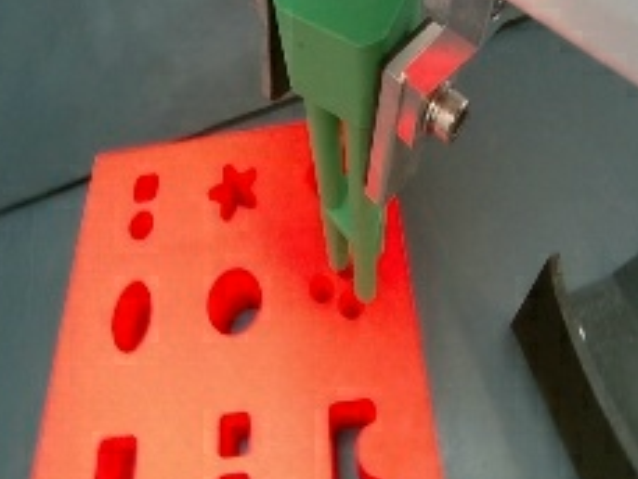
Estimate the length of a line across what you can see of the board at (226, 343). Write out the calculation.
Physical size ≈ 23.1 cm
Edges: (57, 343), (419, 343)
Size in the image = 419 - 57 = 362 px
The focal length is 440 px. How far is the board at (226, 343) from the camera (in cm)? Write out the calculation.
Depth = focal length × physical size / size in the image = 440 × 23.1 / 362 = 28.1 cm
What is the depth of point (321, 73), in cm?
12.1
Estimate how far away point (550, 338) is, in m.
0.26
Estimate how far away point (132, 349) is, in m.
0.30
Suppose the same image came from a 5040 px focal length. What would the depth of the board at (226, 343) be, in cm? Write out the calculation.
Depth = focal length × physical size / size in the image = 5040 × 23.1 / 362 = 321.6 cm
